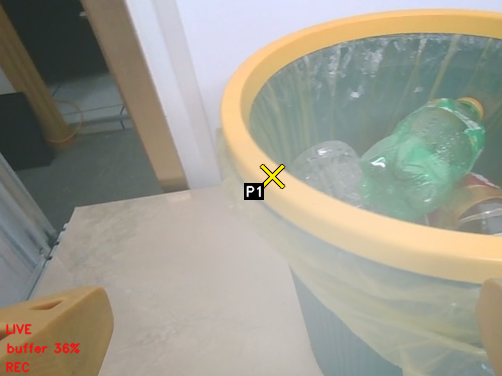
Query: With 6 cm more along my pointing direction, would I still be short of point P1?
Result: Yes
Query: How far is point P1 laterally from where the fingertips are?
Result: Left 0.8 cm
